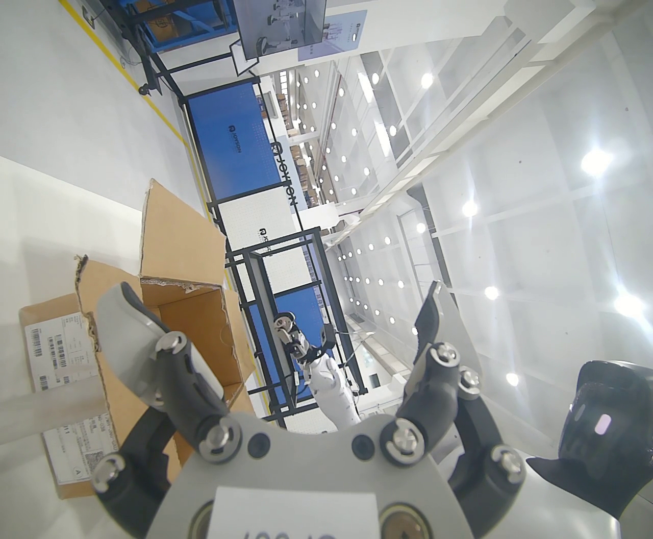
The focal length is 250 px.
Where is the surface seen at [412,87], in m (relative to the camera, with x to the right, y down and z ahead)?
(1.856, -3.466, 4.349)

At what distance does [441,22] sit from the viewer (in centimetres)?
299.3

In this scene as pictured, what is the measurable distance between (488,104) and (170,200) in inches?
215.70

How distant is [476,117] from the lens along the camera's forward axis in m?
4.024

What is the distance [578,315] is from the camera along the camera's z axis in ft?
11.777

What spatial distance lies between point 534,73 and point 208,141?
5.257 metres

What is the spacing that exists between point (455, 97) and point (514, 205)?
6.995 ft

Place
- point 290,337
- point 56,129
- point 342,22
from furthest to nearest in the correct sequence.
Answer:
point 342,22, point 56,129, point 290,337

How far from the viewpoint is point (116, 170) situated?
150.3 centimetres

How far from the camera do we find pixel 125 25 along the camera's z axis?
177.8 centimetres

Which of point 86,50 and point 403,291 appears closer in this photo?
point 86,50

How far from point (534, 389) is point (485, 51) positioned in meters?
5.751

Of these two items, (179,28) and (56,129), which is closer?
(56,129)

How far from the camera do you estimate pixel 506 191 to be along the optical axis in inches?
165.73

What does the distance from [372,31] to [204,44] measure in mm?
2088

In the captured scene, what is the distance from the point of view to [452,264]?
5210mm

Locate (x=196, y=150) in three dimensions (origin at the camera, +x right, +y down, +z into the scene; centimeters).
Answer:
(-156.8, -167.0, 323.4)

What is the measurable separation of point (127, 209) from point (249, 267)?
0.600 metres

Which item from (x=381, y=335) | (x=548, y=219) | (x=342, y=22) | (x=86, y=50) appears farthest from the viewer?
(x=381, y=335)

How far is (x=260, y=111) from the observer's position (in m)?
3.275

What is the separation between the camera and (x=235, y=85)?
3271mm

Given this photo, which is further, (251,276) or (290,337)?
(251,276)

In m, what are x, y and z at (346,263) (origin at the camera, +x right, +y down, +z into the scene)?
(0.990, -0.330, 7.157)
